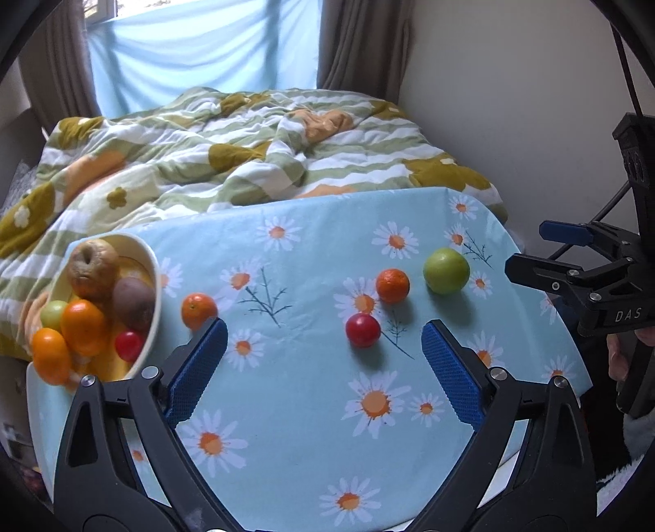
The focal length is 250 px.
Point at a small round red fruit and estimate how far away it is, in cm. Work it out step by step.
Location: (362, 327)
Edge pixels: (350, 342), (374, 318)
Span in pixels = sqrt((374 - 350)^2 + (342 - 318)^2) = 34 px
Physical span: about 3.1 cm
Distance from the camera = focal length * physical span / span in pixels = 250 * 3.1 / 34 = 22.8 cm
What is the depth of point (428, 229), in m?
0.329
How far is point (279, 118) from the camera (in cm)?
79.6
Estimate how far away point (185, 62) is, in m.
0.909
